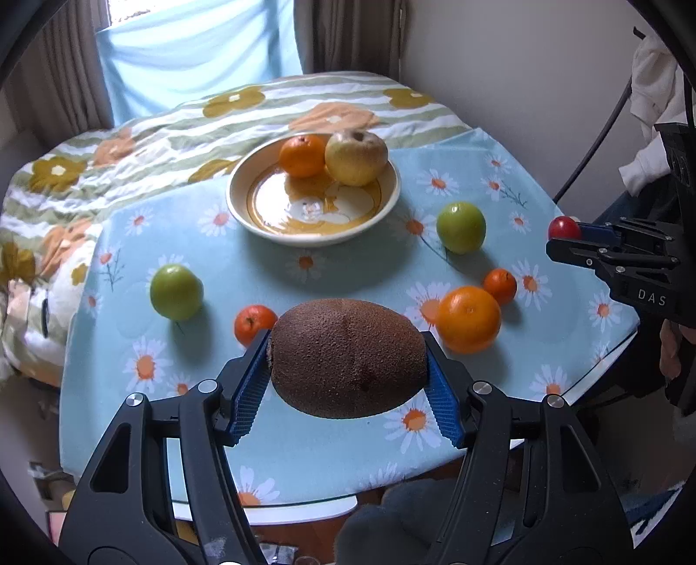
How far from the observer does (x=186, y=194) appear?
319 mm

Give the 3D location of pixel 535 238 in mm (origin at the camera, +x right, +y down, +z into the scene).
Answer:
(254, -37, 295)

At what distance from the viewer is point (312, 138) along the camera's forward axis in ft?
0.972

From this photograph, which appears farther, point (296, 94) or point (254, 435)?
point (296, 94)

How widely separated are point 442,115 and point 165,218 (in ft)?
2.826

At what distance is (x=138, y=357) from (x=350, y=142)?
0.314 m

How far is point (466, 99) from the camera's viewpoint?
886 mm

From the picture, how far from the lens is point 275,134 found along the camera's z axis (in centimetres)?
72.1

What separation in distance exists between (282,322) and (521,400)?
92 mm

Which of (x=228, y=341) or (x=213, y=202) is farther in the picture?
(x=213, y=202)

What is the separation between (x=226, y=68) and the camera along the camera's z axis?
3.413ft

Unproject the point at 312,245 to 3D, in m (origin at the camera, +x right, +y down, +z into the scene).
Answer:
(-0.031, -0.018, 0.248)

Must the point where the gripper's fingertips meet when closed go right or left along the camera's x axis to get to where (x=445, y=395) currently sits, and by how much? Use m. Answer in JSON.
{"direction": "right", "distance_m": 0.033}

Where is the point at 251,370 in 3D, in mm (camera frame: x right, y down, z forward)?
(-33, 36, 84)

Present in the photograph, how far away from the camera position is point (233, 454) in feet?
0.524

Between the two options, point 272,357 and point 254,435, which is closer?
point 272,357

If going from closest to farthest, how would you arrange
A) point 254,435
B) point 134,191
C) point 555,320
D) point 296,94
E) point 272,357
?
point 272,357, point 254,435, point 555,320, point 134,191, point 296,94

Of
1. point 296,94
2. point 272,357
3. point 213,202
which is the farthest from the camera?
point 296,94

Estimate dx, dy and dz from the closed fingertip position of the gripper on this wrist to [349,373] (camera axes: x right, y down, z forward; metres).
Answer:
(0.001, 0.001, -0.048)

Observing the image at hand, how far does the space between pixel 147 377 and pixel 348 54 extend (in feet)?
5.146

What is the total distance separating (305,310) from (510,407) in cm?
7.9

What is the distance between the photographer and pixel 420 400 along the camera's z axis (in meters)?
0.192

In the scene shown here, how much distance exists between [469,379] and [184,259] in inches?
11.43

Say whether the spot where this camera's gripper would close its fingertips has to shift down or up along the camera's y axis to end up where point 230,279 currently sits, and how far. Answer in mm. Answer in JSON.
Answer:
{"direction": "up", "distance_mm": 21}

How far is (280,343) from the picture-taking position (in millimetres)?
91

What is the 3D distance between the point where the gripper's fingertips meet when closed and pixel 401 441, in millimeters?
118

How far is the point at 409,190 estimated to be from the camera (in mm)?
327
